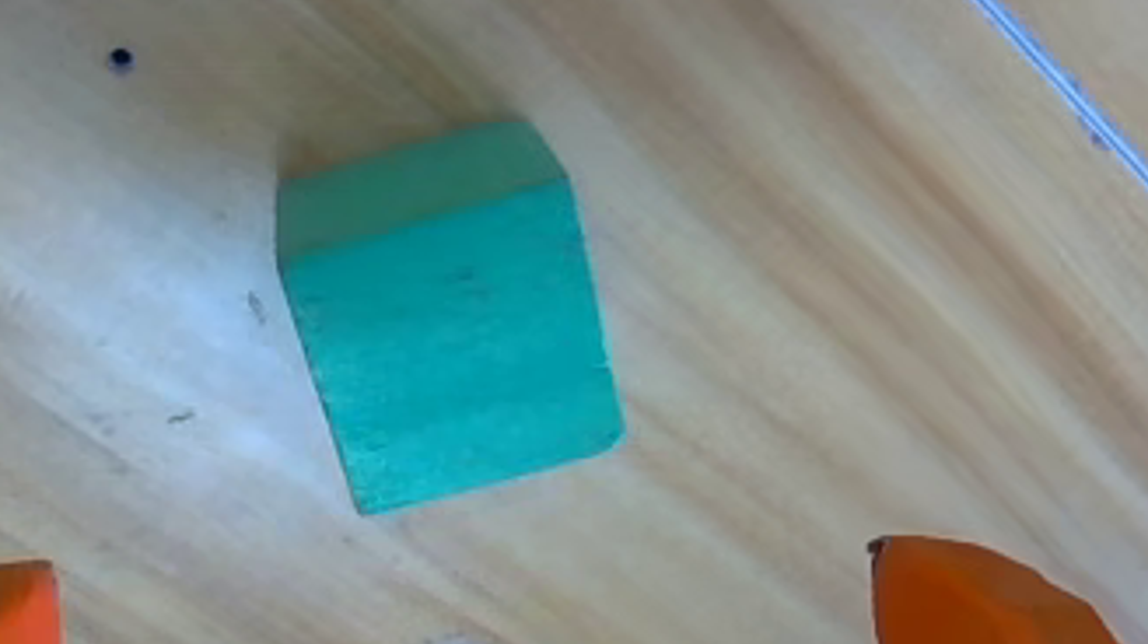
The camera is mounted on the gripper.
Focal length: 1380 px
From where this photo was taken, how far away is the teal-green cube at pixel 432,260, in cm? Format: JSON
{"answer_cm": 18}
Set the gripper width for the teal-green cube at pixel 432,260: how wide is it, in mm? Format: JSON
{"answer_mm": 40}
